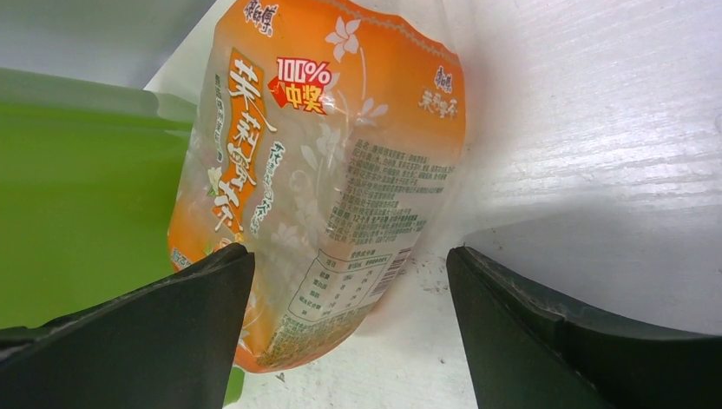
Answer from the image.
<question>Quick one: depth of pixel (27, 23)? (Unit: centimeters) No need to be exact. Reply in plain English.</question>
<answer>From the lens, pixel (27, 23) is about 30 cm away.</answer>
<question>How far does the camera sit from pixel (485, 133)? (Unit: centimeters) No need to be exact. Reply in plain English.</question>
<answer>From the viewpoint of this photo, pixel (485, 133) is 14 cm away.</answer>
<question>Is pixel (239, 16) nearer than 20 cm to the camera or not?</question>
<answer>Yes.</answer>
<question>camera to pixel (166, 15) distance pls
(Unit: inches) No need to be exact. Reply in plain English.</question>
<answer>In camera coordinates, pixel (166, 15) has a depth of 13 in.</answer>
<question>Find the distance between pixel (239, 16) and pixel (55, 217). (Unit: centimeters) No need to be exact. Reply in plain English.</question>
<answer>Pixel (55, 217) lies at a distance from pixel (239, 16) of about 13 cm.</answer>
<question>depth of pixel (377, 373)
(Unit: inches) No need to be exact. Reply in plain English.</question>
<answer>From the viewpoint of this photo, pixel (377, 373) is 7 in away.</answer>
